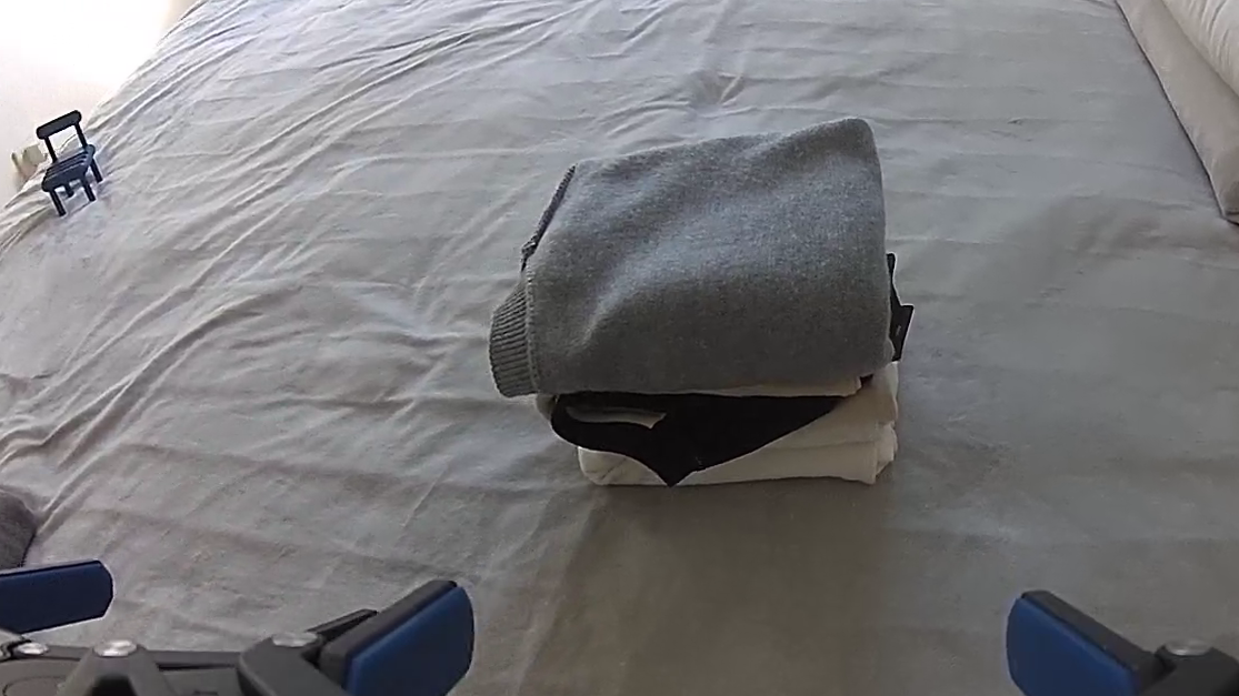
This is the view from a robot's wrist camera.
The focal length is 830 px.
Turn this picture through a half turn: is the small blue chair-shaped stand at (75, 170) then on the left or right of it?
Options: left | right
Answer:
right
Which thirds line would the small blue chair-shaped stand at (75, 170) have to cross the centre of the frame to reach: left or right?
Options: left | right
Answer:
right
